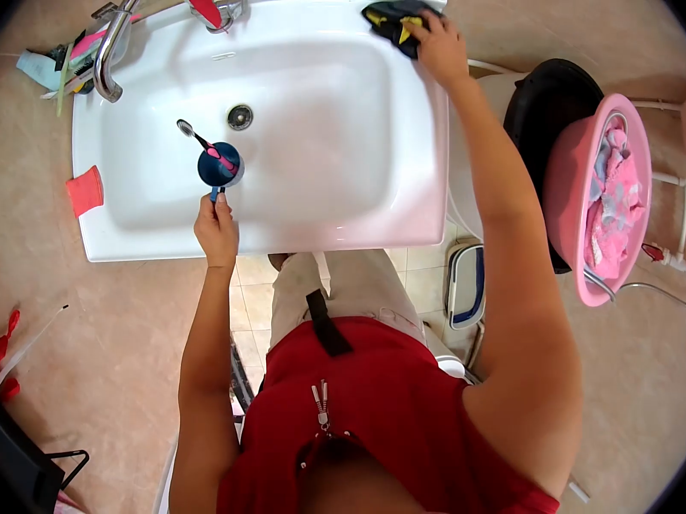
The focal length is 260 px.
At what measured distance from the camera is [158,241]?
464mm

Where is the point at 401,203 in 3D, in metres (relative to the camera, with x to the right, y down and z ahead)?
(0.106, -0.095, 0.458)

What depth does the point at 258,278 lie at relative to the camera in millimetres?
1304

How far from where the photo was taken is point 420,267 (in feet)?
4.657

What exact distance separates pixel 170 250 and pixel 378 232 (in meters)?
0.431

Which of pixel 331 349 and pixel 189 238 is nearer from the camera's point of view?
pixel 331 349

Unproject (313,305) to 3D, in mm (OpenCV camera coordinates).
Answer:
(-53, 88, 471)

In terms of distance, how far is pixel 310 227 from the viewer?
1.564 ft

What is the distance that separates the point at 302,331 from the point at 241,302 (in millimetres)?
1039

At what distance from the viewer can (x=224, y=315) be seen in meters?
0.394

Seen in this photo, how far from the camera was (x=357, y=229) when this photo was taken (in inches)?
18.74

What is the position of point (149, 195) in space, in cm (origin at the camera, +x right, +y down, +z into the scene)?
(-40.9, -12.4, 43.5)

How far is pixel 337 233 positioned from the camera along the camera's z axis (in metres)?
0.477

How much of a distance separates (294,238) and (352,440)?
0.357 meters

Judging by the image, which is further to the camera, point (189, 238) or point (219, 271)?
point (189, 238)

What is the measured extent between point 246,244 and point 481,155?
41.7 centimetres

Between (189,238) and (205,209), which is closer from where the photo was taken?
(205,209)

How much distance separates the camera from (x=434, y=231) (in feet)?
1.522

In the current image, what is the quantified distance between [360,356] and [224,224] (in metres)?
0.284

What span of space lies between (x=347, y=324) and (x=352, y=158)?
1.024 feet

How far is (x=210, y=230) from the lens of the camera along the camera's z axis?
37.4cm
